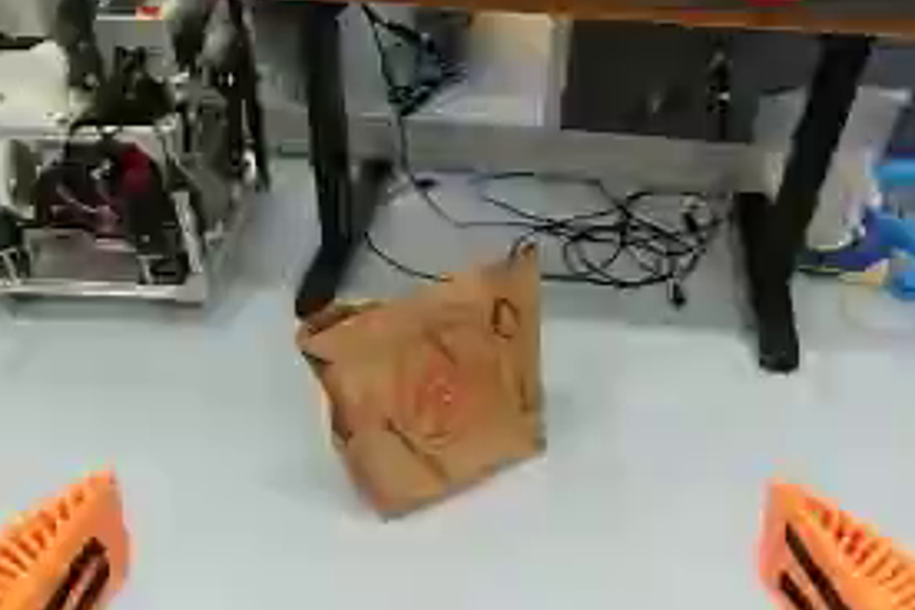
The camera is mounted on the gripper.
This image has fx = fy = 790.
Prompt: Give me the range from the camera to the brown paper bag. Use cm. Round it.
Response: Its depth is about 117cm.

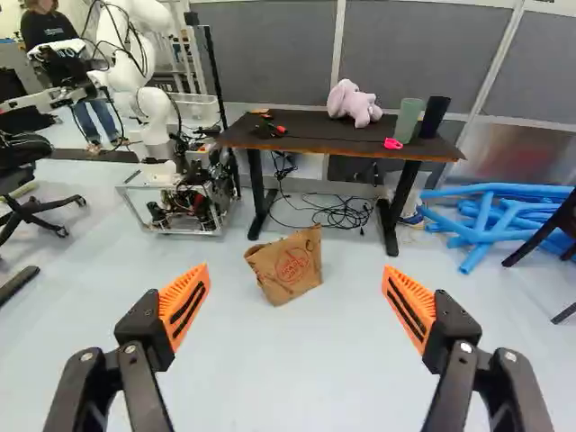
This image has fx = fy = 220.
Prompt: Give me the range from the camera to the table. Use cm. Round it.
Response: Its depth is about 94cm.

